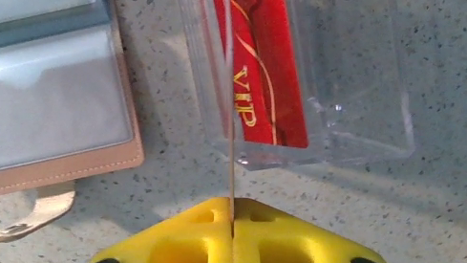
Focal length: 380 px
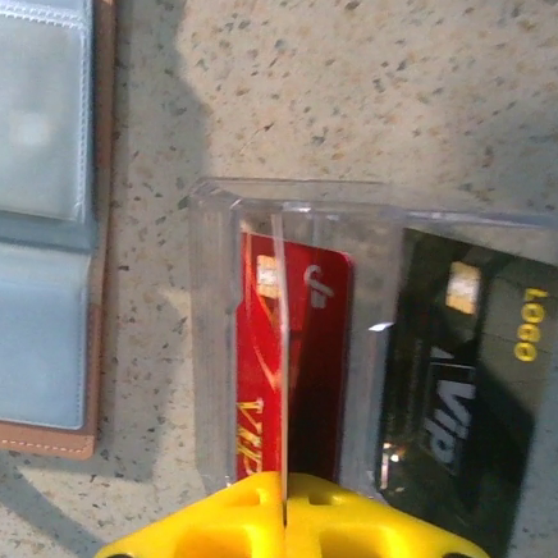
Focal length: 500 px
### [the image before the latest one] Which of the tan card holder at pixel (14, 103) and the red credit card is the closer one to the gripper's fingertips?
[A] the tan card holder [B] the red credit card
B

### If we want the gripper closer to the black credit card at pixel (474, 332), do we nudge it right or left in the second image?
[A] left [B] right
B

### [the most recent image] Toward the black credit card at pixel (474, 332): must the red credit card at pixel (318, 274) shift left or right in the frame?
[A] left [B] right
B

